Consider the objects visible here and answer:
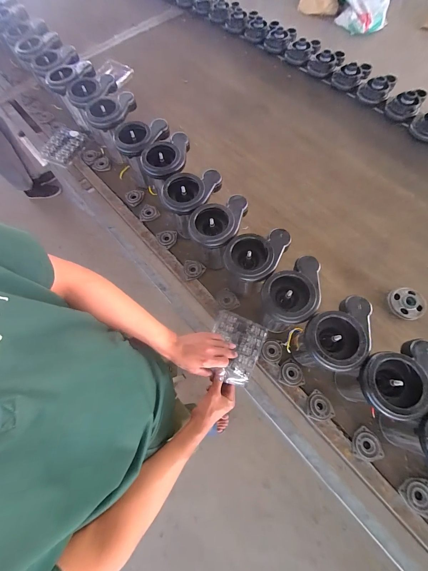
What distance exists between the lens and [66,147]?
1006 mm

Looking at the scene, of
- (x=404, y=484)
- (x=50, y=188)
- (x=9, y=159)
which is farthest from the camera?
(x=50, y=188)

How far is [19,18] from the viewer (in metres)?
1.081

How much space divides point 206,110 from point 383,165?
765 mm

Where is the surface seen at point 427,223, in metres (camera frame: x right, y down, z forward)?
(0.704, -0.205, 0.823)

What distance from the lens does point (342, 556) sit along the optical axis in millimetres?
1142

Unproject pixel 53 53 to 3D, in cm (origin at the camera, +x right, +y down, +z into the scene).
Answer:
(-62.5, -90.2, 97.0)

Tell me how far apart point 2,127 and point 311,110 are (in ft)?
6.277

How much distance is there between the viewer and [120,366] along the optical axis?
406 mm

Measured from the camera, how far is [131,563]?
129.4 centimetres

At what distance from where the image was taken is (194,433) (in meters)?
0.514

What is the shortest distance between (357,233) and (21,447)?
0.926 meters

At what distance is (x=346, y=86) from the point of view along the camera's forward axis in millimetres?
1064

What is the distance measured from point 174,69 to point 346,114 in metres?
0.852

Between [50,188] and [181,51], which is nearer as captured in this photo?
[181,51]

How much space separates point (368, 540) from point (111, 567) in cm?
139.2

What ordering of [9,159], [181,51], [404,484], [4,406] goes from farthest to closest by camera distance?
[9,159] > [181,51] > [404,484] > [4,406]

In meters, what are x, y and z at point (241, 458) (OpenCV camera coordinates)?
(0.146, 0.927, 1.338)

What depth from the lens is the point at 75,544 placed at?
1.137 ft

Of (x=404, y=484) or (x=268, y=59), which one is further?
(x=268, y=59)

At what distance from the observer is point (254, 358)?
63.8cm

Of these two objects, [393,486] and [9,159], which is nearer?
[393,486]

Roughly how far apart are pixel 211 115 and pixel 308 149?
0.458 meters
